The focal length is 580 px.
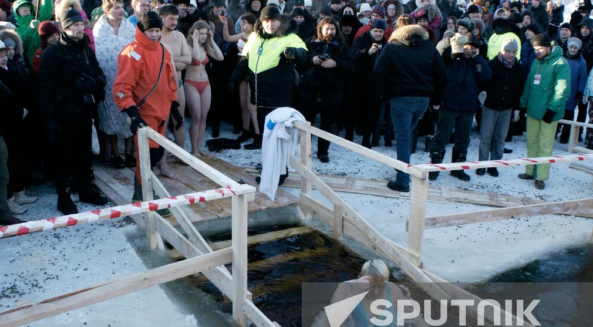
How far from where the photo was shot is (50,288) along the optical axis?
453 centimetres

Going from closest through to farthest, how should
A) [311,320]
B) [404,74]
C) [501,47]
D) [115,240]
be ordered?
[311,320], [115,240], [404,74], [501,47]

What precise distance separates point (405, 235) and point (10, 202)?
4.11 meters

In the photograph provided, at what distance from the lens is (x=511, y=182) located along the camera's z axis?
773cm

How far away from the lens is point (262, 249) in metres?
5.64

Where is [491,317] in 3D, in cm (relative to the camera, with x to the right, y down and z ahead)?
(147, 117, 441)

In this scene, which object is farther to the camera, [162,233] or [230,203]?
[230,203]

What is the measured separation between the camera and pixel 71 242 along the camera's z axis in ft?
17.6

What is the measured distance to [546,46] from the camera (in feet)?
24.7

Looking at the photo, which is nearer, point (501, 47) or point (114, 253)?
point (114, 253)

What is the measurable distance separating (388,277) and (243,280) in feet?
4.04

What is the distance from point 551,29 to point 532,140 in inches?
343

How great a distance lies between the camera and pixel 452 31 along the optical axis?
8.83 meters

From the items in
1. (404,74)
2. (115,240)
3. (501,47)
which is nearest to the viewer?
(115,240)

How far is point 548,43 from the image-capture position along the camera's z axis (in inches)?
298

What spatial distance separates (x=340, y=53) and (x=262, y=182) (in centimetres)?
251

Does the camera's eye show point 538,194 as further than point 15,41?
Yes

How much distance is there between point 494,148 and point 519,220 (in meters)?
1.66

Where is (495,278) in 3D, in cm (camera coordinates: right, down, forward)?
(178, 103, 524)

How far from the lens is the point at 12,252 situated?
5.08 m

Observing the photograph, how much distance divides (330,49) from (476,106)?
2.04 meters

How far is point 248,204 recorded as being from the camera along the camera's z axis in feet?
20.4

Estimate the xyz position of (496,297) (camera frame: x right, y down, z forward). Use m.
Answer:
(1.68, 1.13, 4.92)
